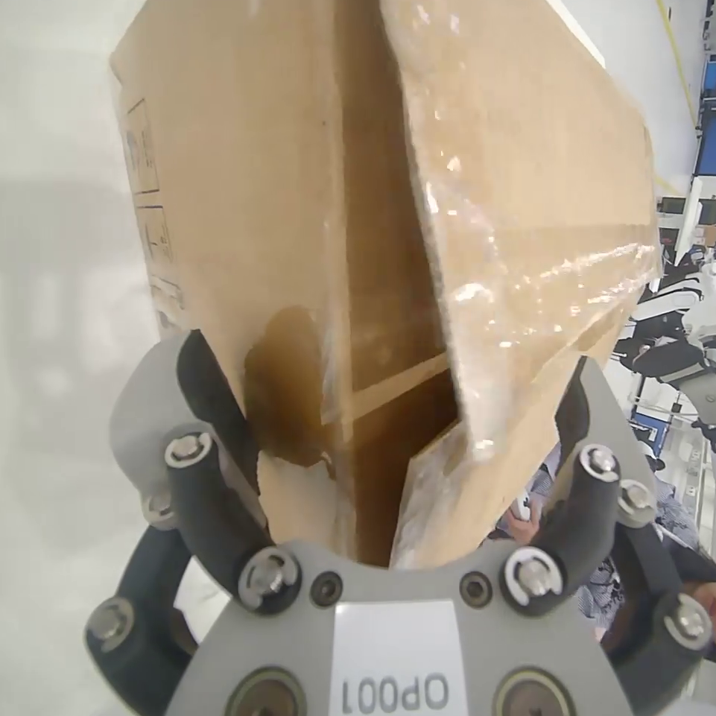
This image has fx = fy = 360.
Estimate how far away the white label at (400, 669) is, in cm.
5.2
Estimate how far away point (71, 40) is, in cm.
13.6
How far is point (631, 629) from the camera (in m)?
0.064
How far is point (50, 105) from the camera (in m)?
0.138
